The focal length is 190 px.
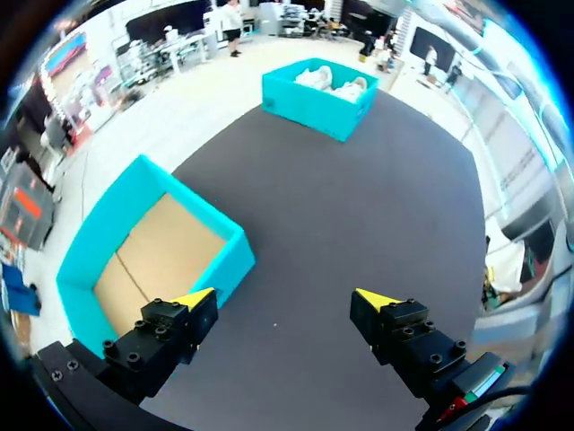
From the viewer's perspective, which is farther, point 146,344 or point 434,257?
point 434,257

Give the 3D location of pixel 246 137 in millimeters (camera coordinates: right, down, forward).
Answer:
(-112, -236, 502)

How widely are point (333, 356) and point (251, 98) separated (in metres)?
2.516

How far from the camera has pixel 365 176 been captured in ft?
1.499

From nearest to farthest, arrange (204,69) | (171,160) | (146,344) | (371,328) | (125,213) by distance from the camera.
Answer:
(146,344)
(371,328)
(125,213)
(171,160)
(204,69)

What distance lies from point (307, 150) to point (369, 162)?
18.2cm

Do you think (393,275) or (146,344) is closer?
(146,344)

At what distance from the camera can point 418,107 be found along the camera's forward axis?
2.429 metres

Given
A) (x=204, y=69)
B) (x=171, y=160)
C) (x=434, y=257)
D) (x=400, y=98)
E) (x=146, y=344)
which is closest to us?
(x=146, y=344)

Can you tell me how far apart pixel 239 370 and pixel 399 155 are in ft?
2.313

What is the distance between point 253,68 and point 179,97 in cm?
141.5

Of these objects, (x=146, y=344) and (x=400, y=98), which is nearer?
(x=146, y=344)

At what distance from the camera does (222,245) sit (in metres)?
0.355

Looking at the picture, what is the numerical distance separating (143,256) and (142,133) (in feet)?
7.869

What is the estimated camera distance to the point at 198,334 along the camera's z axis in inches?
3.14

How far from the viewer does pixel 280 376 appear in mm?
254

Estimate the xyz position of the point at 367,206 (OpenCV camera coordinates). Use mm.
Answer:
(192, -31, 416)

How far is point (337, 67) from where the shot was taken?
585 millimetres

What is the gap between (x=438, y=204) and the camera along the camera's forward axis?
436 millimetres

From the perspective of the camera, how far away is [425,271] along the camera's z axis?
0.348 metres

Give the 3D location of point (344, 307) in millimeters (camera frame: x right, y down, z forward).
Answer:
(112, 164, 317)

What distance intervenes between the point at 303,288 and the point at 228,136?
0.454 metres

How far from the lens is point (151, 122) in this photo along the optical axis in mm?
1834
